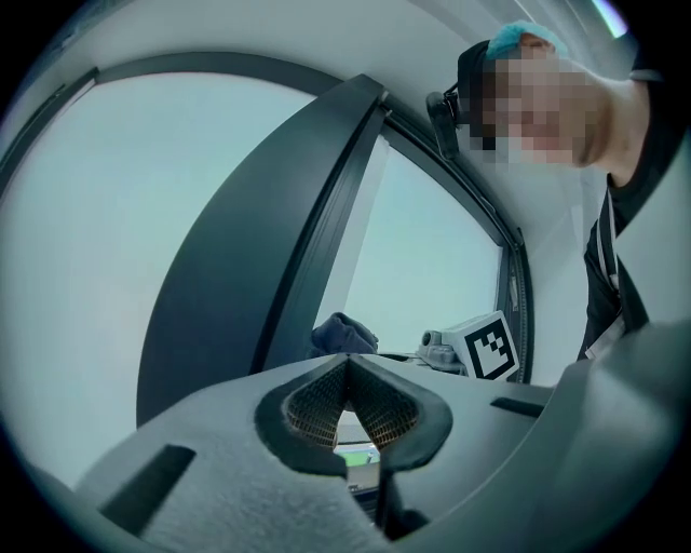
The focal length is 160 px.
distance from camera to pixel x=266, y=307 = 10.1cm
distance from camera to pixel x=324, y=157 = 14.5cm
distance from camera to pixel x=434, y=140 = 32.6cm
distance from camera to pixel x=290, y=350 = 12.3cm
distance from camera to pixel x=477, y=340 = 11.9cm
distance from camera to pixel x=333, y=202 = 16.6cm
